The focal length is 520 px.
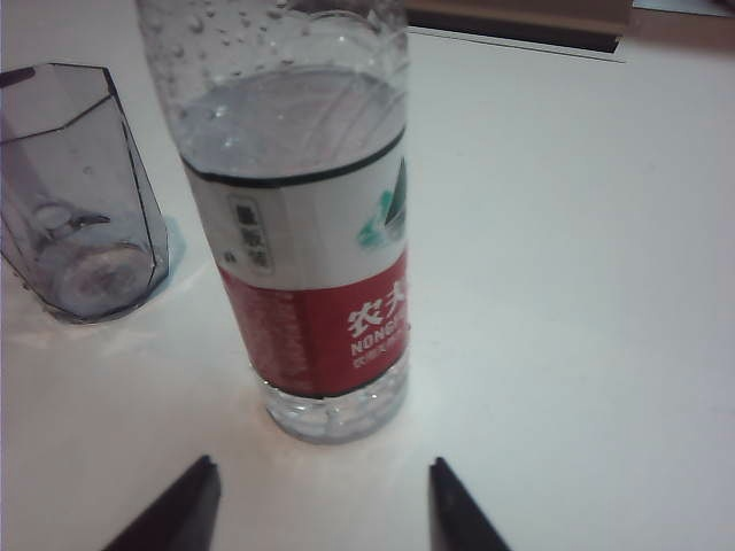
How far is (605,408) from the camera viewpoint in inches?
8.49

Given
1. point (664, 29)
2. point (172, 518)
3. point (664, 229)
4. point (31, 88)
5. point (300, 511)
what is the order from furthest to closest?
point (664, 29)
point (664, 229)
point (31, 88)
point (300, 511)
point (172, 518)

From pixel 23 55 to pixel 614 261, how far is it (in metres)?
0.603

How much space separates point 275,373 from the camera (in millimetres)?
179

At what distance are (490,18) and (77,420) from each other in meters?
0.536

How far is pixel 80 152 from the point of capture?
0.675 ft

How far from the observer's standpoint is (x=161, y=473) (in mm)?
203

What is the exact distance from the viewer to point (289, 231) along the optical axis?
0.434 ft

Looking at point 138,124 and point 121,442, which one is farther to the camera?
point 138,124

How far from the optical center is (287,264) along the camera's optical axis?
14.0 cm

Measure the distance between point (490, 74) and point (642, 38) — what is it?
169 millimetres

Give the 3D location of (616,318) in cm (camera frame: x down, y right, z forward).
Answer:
(2.1, 11.6, 25.1)

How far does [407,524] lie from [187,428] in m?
0.097

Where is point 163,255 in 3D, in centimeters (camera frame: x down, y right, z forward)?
(-1.0, -11.1, 27.6)

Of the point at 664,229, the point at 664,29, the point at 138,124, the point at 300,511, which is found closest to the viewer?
the point at 300,511

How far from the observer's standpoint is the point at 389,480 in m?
0.197

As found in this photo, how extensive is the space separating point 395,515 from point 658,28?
1.786ft

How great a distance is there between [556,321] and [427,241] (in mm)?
85

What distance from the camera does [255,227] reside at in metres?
0.132

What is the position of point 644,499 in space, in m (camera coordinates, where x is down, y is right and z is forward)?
(0.081, 0.097, 0.188)

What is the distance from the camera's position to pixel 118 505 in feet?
0.637

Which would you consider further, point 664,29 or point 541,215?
point 664,29
